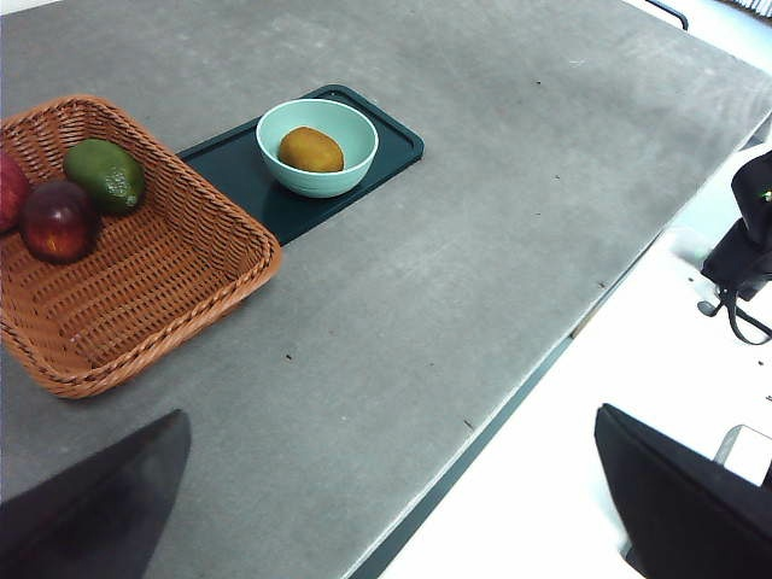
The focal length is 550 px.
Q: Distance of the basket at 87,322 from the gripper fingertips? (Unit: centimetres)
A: 40.1
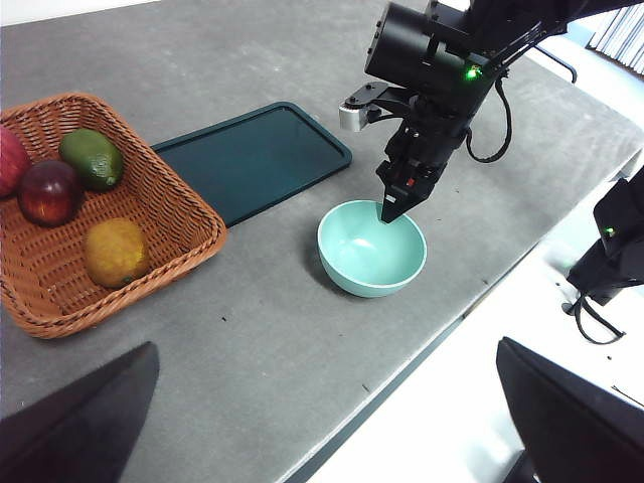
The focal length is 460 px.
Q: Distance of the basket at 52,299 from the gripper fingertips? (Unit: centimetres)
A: 40.5
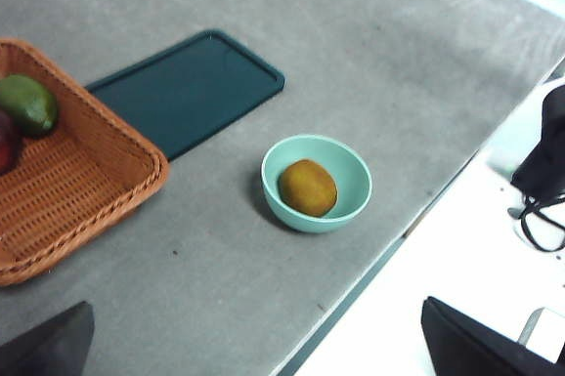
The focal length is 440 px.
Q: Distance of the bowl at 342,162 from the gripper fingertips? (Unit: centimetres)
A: 40.8
